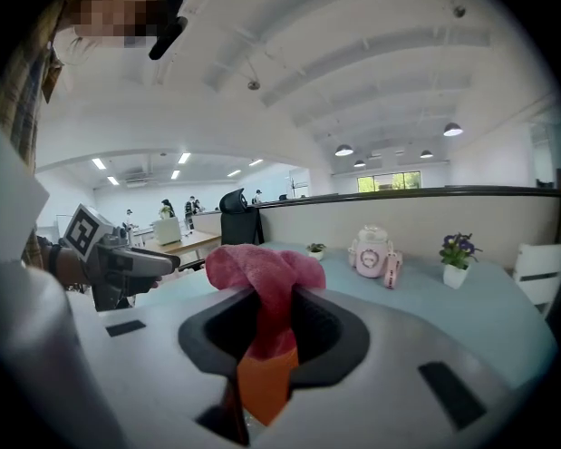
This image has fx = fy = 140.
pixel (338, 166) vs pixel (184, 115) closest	Pixel (184, 115).
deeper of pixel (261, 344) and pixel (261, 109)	Pixel (261, 109).
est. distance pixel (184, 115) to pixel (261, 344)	320 cm.
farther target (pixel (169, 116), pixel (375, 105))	Pixel (375, 105).
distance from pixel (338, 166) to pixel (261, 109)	423 cm.
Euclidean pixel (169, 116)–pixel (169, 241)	223 cm.
